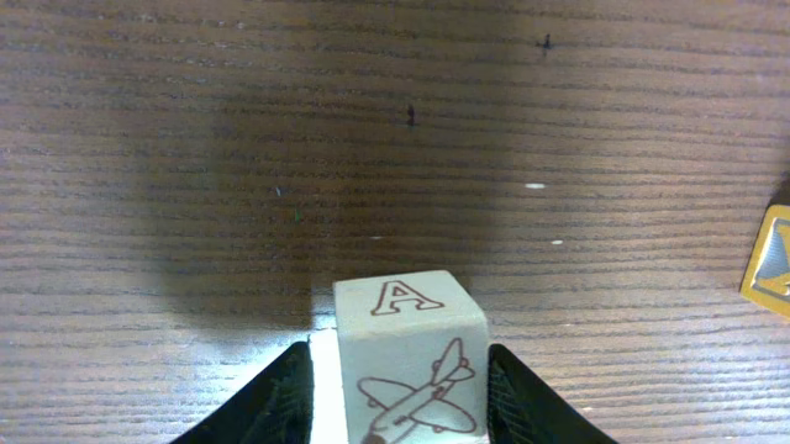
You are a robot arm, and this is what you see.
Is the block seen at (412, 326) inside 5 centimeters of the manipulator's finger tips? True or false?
true
